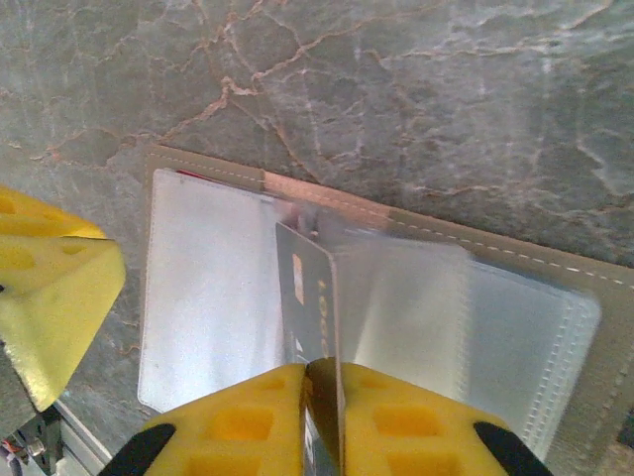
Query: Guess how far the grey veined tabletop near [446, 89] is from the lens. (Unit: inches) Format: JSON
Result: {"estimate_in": 3.4}
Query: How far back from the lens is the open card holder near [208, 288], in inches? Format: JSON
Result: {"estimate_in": 5.8}
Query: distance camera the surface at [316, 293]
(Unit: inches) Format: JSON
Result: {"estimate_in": 4.1}
